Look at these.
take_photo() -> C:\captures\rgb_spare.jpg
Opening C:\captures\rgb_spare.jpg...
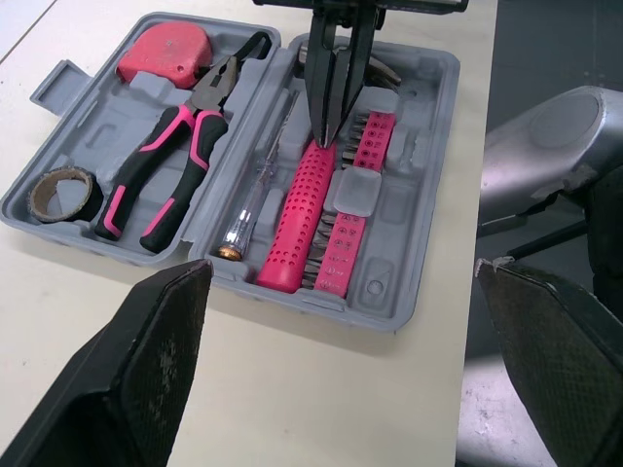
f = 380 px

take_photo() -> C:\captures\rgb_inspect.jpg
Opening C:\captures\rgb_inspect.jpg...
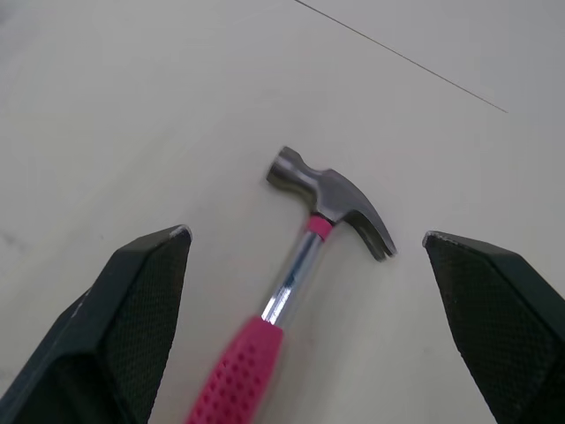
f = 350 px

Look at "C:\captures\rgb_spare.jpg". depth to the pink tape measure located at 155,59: 27.3 cm
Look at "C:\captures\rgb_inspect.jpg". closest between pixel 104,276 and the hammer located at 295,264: Pixel 104,276
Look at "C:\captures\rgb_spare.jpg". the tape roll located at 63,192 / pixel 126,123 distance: 6.2 cm
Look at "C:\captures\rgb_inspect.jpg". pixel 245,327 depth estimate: 13.5 cm
